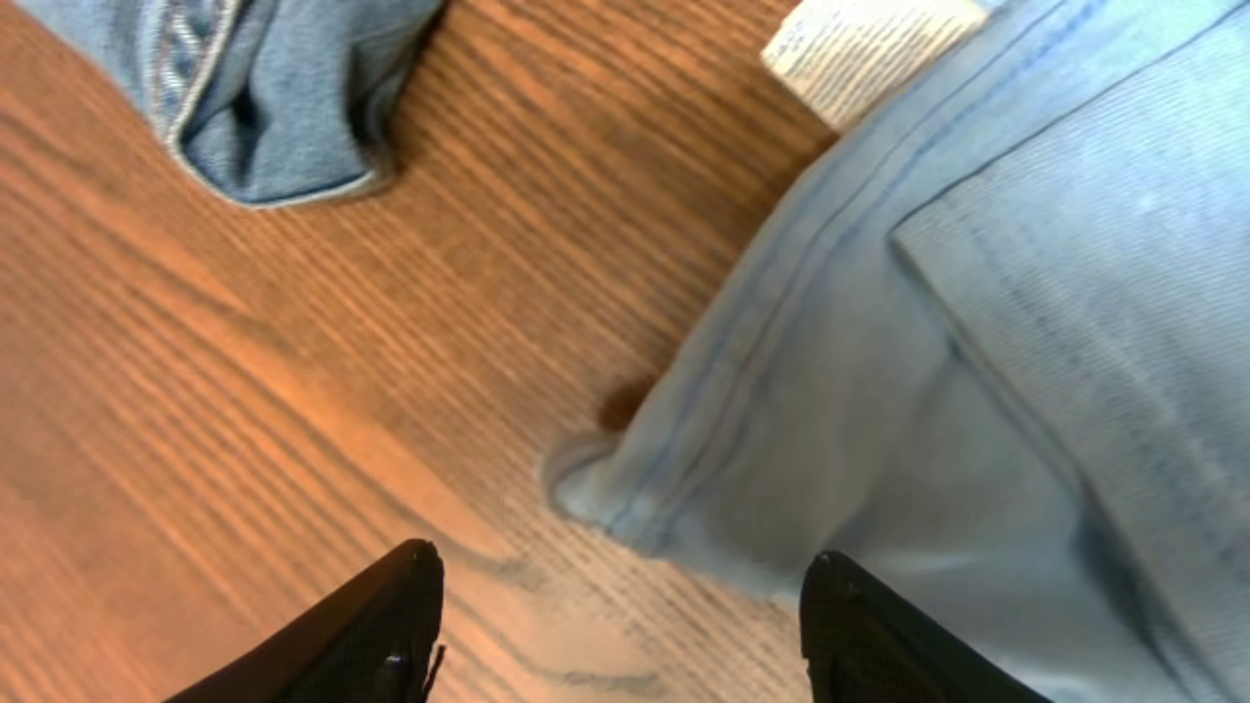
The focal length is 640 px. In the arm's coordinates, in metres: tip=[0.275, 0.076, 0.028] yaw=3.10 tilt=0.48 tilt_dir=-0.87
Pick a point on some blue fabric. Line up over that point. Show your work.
Blue fabric: pixel (948, 407)
Going straight down, the gripper lands at: (673, 511)
Error right in the picture ≈ 0.047 m
Error up in the picture ≈ 0.024 m
Picture right, in the arm's axes = (cos(yaw), sin(yaw)) = (cos(3.10), sin(3.10)) = (-0.999, 0.042)
Picture up, in the arm's axes = (-sin(yaw), cos(yaw)) = (-0.042, -0.999)
Move = error right * picture right + error up * picture up = 0.047 * (-0.999, 0.042) + 0.024 * (-0.042, -0.999) = (-0.048, -0.022) m
Target = tip + move = (0.275, 0.076) + (-0.048, -0.022) = (0.227, 0.054) m
Distance to move = sqrt((-0.048)^2 + (-0.022)^2) = 0.053 m
Lined up before the move (within 0.02 m)? 0.053 >= 0.02, so no
